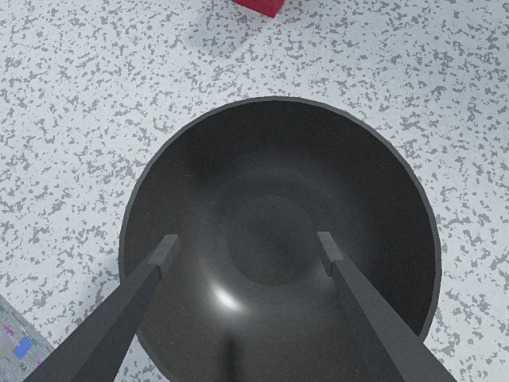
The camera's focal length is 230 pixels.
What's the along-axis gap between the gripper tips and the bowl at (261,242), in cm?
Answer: 5 centimetres.
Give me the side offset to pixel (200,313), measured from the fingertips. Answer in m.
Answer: 0.03 metres left.
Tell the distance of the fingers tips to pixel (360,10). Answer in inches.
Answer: Around 9 inches, I'd say.
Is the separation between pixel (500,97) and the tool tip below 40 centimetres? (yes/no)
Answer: yes
